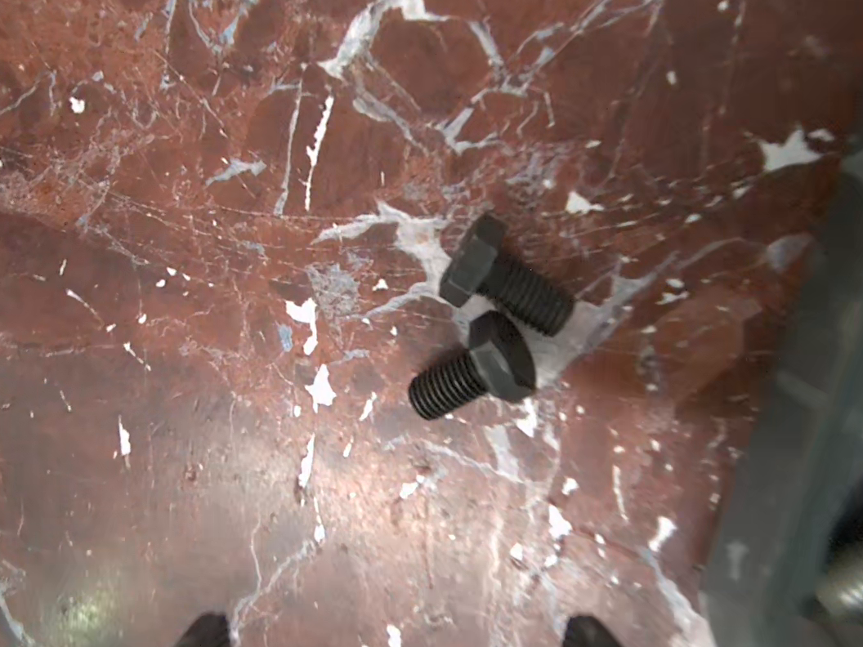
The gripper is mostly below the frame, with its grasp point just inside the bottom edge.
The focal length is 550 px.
> Q: in the gripper frame, how should the end effector translate to align with the black bolt at pixel x=494, y=368? In inches, please. Answer in JSON. Positive means right and down.
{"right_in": 1.0, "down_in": -0.6}
> In the gripper frame, where vertically is the black screw at pixel x=488, y=272 compared with the gripper's line of pointing? In inches, please. Answer in JSON. Positive means down.
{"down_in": -1.4}
> which way to nudge the arm for the black screw at pixel x=488, y=272, left or right
Answer in JSON.
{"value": "right"}
> Would the hand remain short of the black bolt at pixel x=494, y=368 following a 4 inches forward move along its axis? Answer in JSON.
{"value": false}
